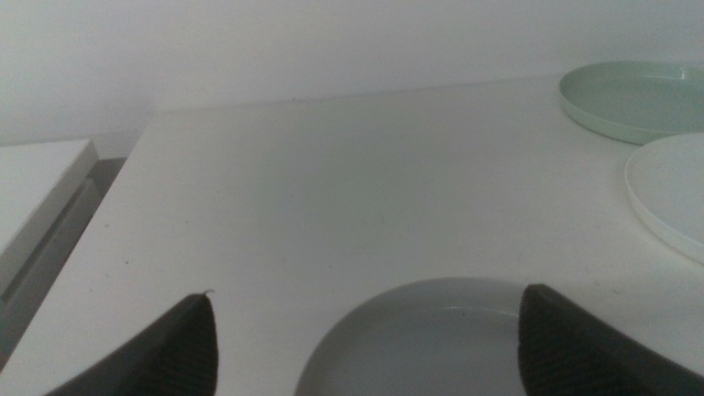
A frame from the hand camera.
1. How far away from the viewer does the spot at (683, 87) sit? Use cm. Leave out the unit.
55.2
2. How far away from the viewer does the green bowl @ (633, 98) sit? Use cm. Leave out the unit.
53.9
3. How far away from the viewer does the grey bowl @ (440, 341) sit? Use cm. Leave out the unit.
29.4
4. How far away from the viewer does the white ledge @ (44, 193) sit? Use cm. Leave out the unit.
47.0
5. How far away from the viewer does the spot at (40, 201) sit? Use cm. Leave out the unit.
45.8
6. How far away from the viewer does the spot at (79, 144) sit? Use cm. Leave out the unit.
55.0
